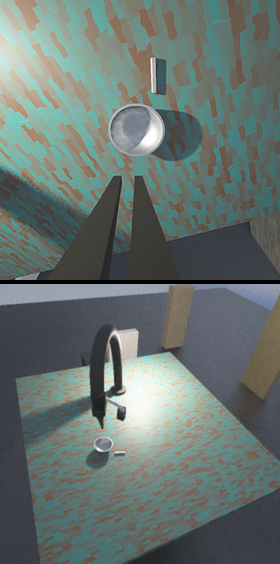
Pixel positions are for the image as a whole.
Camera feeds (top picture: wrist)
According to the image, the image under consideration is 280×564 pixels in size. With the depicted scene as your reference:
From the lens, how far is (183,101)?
21.1 cm

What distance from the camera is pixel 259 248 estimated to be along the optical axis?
5.952ft

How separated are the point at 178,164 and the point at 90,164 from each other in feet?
0.548

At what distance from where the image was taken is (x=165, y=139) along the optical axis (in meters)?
0.238

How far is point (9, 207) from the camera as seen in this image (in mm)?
311

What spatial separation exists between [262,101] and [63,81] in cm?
30.2

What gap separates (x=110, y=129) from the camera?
0.200 metres

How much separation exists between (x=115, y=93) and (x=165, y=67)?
8.0 centimetres

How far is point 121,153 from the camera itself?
250 mm

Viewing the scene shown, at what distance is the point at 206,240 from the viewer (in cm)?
175.0

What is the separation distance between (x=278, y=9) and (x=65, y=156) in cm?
37.0

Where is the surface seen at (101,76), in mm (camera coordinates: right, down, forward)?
(-56, -92, 197)

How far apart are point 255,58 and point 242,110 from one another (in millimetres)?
72

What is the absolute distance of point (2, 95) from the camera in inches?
8.24

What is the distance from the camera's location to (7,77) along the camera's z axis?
0.198 meters

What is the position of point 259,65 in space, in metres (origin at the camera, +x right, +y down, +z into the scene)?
(0.164, -0.103, 0.190)

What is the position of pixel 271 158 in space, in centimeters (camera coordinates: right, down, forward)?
(24.0, 3.3, 25.2)
